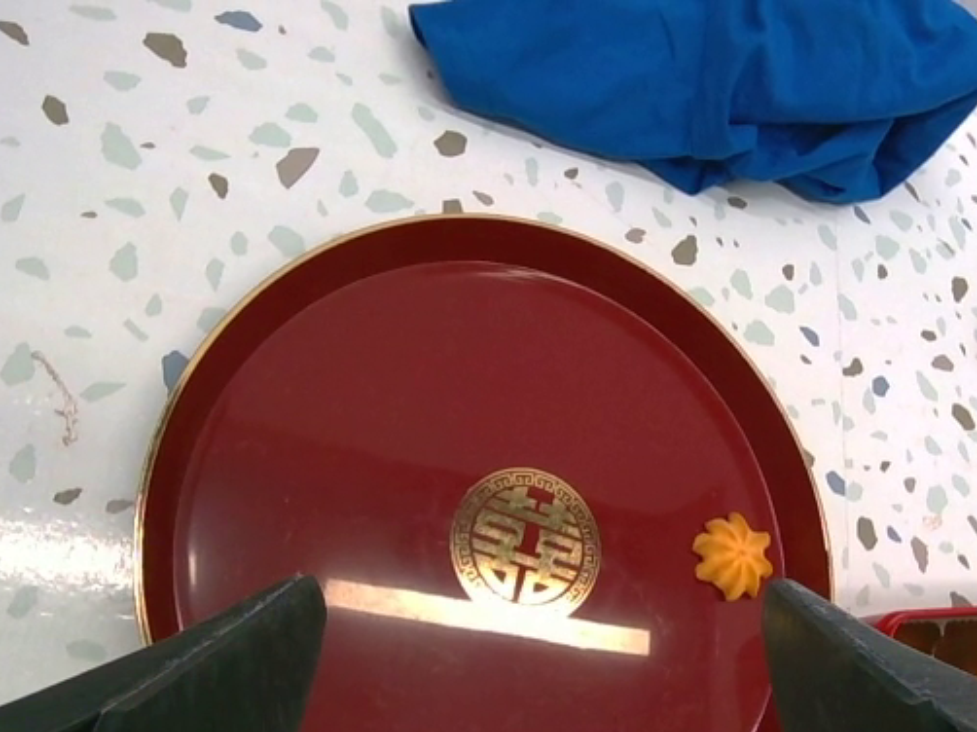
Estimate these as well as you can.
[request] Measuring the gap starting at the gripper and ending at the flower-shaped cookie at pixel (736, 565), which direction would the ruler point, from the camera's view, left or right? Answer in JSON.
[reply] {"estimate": "right"}
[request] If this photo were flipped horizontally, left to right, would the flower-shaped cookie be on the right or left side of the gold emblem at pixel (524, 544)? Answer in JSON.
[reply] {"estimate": "left"}
